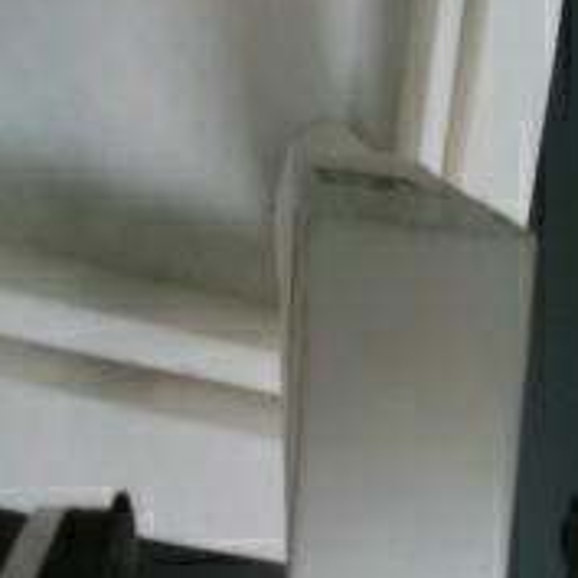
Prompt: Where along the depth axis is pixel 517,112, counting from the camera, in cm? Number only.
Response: 13.0

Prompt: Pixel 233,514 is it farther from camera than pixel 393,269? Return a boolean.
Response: true

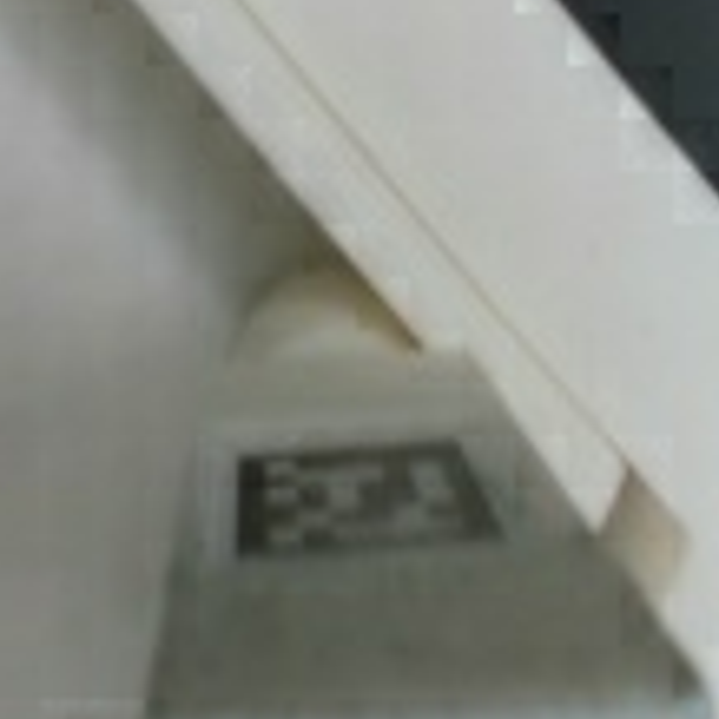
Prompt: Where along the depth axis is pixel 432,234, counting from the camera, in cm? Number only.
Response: 12.3

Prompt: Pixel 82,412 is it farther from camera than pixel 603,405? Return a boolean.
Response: true

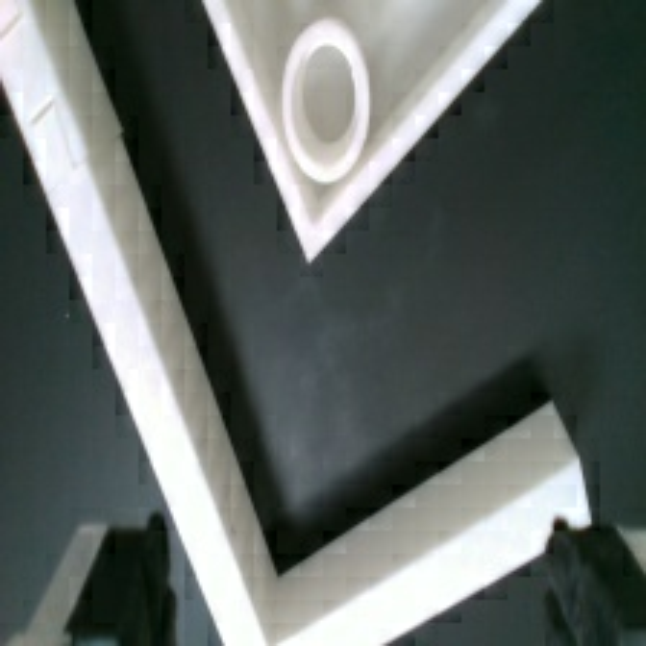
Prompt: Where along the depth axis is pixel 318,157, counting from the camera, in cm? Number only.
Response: 17.6

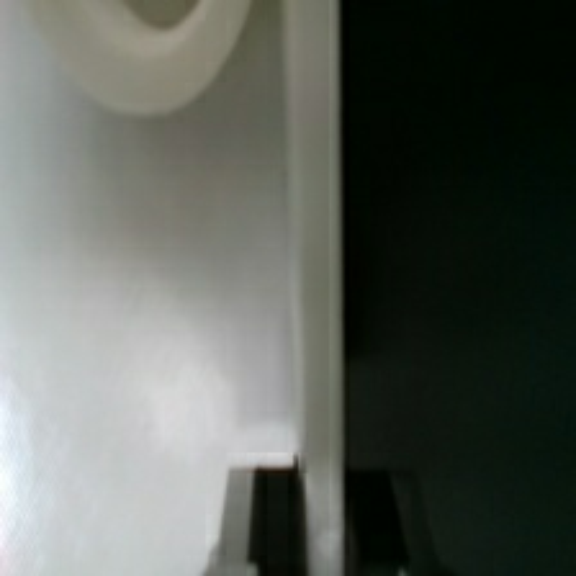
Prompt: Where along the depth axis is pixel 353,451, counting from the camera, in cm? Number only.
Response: 11.3

